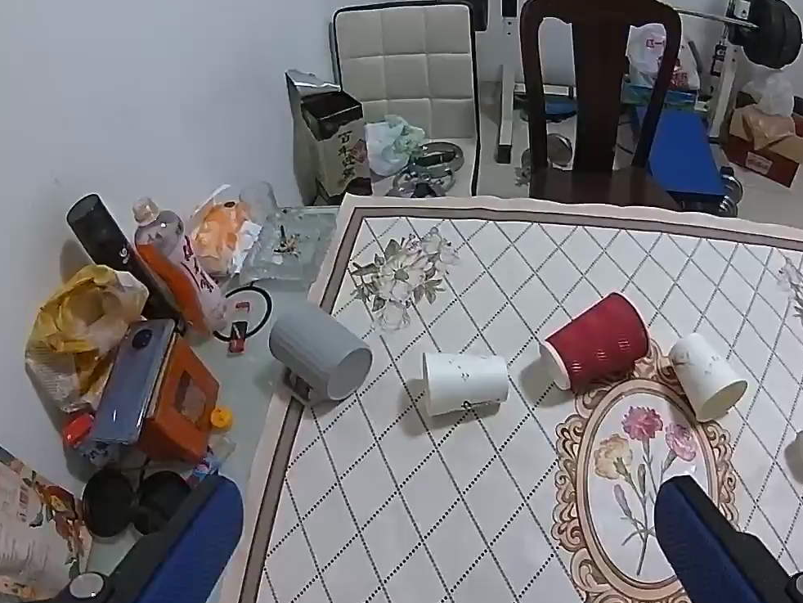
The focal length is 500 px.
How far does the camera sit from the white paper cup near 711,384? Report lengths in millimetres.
~494 millimetres
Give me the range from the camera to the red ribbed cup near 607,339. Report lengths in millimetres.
~532 millimetres
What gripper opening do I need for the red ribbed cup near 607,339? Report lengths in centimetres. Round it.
~8 centimetres
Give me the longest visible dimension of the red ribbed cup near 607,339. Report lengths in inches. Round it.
~5 inches
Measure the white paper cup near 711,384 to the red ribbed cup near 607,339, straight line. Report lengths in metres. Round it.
~0.13 metres
